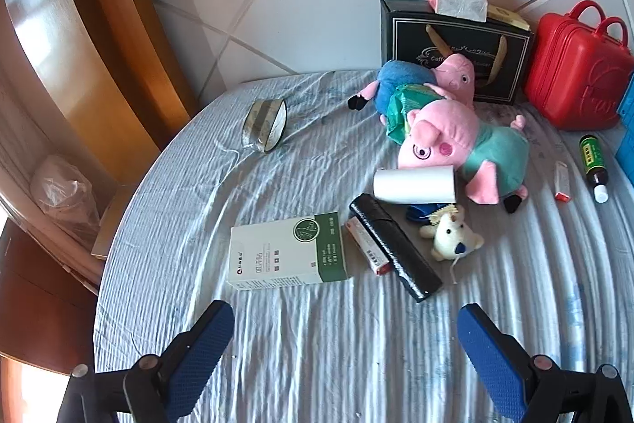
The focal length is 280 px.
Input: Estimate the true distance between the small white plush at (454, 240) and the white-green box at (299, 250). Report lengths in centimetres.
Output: 18 cm
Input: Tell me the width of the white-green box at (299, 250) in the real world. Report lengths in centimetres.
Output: 8 cm
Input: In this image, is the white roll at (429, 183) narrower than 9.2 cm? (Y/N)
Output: Y
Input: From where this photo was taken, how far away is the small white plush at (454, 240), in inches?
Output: 12 in
